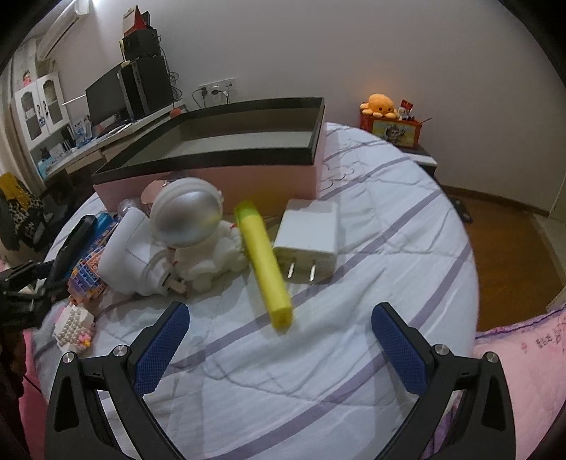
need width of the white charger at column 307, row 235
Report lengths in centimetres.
Maybe 3.7 centimetres.
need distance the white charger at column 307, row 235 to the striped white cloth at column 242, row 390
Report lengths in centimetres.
I'd say 9.6 centimetres.
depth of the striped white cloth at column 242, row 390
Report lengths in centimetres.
It's 8.9 centimetres away.
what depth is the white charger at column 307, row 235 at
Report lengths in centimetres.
Maybe 13.4 centimetres.
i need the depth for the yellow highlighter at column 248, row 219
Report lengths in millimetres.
It's roughly 147 millimetres from the lens.
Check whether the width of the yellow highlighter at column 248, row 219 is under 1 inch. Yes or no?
yes
